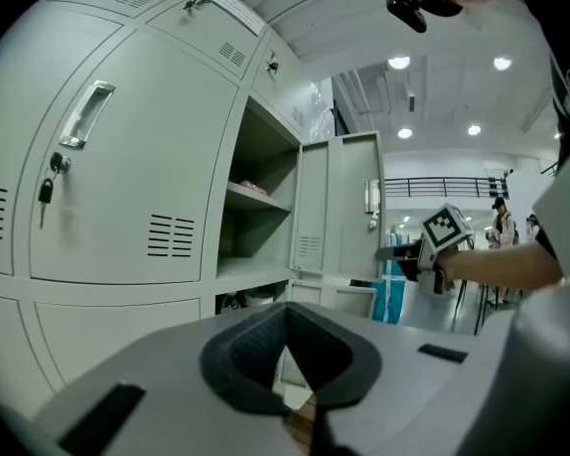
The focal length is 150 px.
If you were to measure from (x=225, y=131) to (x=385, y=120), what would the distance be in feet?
19.244

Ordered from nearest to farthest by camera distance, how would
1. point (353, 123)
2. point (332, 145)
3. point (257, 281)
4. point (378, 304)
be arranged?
point (257, 281), point (332, 145), point (378, 304), point (353, 123)

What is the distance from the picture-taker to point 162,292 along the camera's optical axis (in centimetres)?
17.6

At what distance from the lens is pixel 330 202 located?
1.406 feet

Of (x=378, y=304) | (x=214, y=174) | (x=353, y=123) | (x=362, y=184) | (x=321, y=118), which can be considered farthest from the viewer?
(x=353, y=123)

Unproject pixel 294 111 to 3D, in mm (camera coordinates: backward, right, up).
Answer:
(-442, 33, 402)

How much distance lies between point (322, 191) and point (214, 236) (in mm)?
337

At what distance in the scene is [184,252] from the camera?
0.208 metres

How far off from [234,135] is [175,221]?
20.4cm

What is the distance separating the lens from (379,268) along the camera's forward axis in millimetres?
329

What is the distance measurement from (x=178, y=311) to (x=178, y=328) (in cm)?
19.3

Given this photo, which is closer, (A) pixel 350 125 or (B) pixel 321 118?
(B) pixel 321 118

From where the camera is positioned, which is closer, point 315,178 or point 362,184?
point 362,184

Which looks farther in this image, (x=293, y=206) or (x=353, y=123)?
(x=353, y=123)

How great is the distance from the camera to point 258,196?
1.336 feet

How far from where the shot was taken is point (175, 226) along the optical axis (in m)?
0.197

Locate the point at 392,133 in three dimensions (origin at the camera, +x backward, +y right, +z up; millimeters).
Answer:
(-4170, 3851, 3391)

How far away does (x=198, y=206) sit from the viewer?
225 mm

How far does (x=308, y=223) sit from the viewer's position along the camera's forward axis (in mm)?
461

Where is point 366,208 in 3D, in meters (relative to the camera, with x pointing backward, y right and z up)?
(-0.365, 0.216, 0.053)

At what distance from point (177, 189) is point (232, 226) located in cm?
52.7

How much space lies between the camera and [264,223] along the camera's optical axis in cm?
59.4

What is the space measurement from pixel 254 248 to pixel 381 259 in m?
0.465
